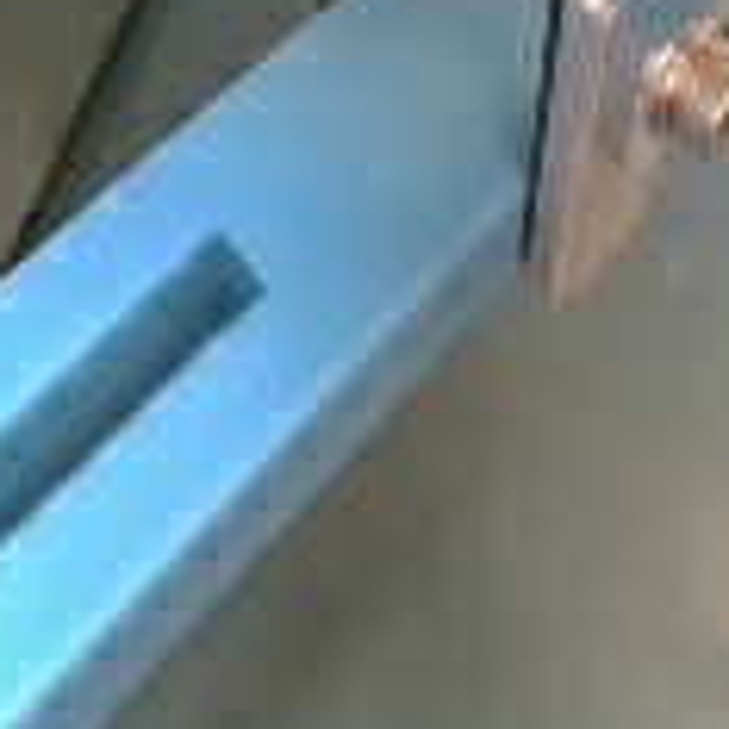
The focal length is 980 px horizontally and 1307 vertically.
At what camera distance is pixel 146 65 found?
11.01 inches

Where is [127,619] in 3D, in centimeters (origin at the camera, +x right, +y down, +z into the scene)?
(-2.8, 2.3, 11.8)

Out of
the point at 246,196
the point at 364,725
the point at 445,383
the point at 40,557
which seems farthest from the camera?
the point at 445,383

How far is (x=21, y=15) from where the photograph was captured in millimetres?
253

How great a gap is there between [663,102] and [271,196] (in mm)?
56

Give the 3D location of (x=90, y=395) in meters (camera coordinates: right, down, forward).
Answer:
(-0.037, 0.003, 0.134)

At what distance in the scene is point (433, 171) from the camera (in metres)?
0.144

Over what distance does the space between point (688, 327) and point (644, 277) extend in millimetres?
15

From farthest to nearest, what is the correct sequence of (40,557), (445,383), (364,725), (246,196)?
(445,383) > (364,725) > (246,196) > (40,557)

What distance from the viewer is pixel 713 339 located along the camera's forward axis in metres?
0.245

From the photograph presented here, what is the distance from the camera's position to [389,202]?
14.1 cm

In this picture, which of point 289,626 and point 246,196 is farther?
point 289,626

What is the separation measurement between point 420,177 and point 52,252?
53 millimetres

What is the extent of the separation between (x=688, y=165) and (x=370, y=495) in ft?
0.379

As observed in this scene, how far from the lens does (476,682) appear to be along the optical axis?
0.699 ft

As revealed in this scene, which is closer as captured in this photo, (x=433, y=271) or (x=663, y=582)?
(x=433, y=271)

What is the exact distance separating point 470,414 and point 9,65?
134 mm

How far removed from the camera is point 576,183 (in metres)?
0.130

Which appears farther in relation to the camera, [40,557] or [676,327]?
[676,327]

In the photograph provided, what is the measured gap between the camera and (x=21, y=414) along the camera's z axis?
127mm

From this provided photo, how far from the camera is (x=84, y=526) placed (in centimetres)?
12.0

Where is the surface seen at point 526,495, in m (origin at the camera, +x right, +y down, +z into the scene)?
(0.038, 0.023, 0.230)

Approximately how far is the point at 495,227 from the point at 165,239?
0.155 feet
